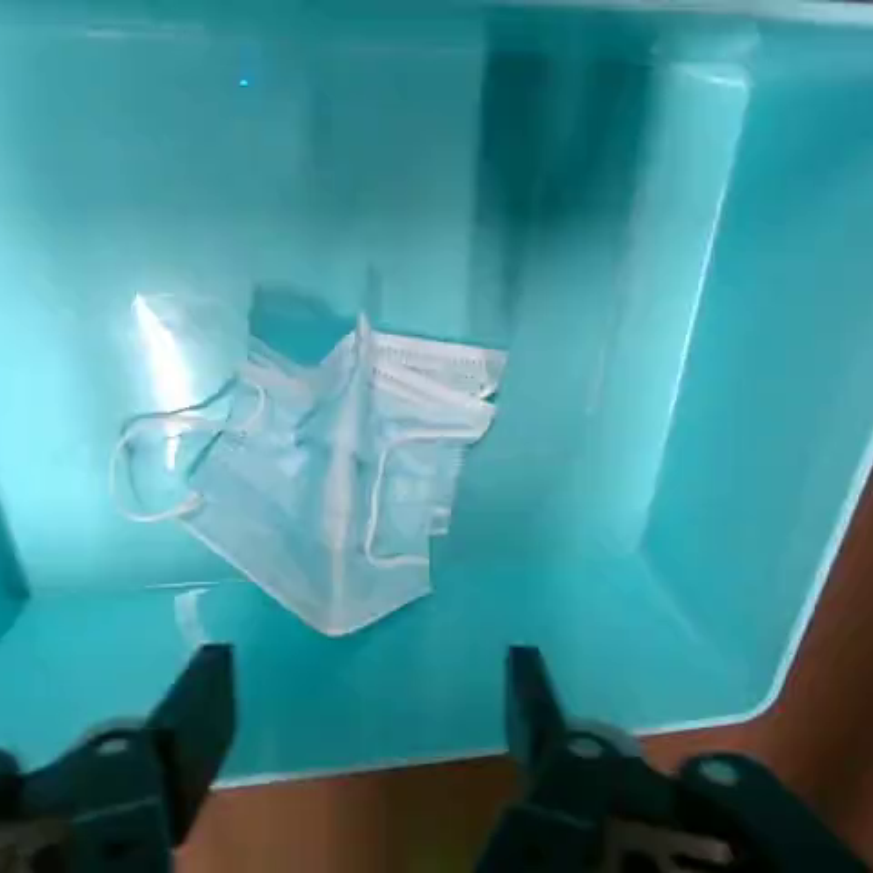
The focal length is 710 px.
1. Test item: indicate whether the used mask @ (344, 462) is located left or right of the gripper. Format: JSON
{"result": "left"}
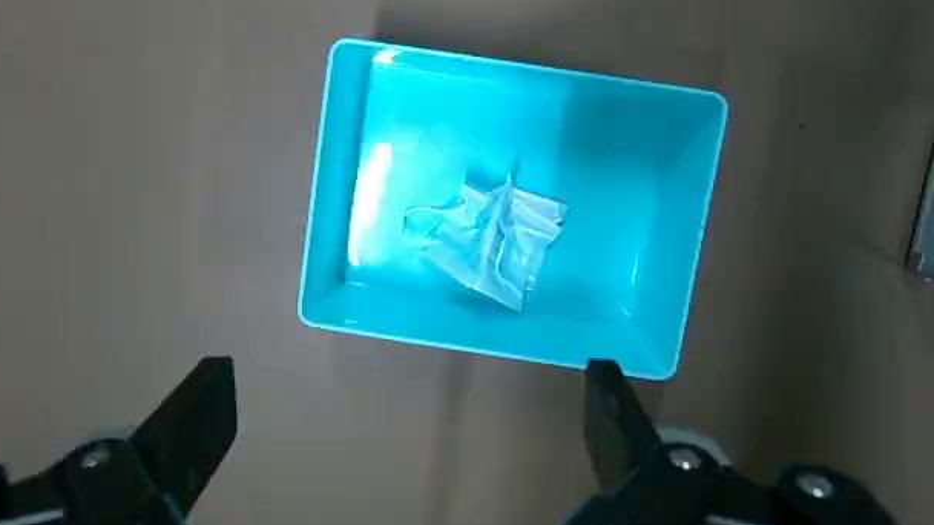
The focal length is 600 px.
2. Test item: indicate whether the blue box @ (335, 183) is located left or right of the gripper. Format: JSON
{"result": "left"}
